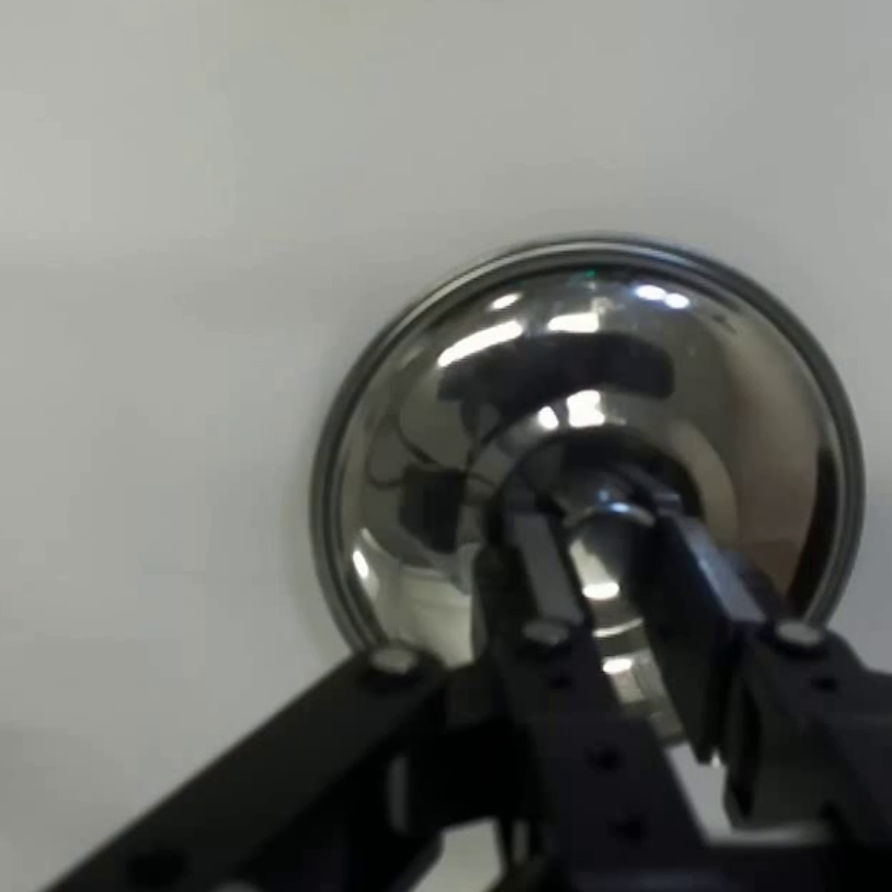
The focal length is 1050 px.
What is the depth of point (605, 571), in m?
0.171
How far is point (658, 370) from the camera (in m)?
0.175
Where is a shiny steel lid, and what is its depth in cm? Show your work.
Location: (599, 340)
Endpoints: (314, 473), (849, 412)
Apparent span = sqrt((849 - 314)^2 + (473 - 412)^2) = 538 px
Physical span: about 9.1 cm
Depth = focal length * physical span / apparent span = 1050 * 9.1 / 538 = 17.8 cm
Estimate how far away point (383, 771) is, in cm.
10.5
